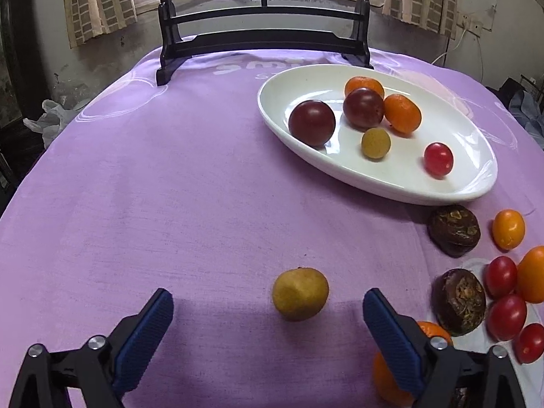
How wide is the small olive-brown round fruit seen at (300, 290), so I know how far to open the claw? Give it in inches. Leave out the unit. 1.1
Estimate the camera's range to the bright red cherry tomato seen at (439, 158). Give it in inches. Leave out the unit. 6.6
Work out how far the white plate is from the camera's viewpoint. Give it in inches. Leave out the unit. 7.0
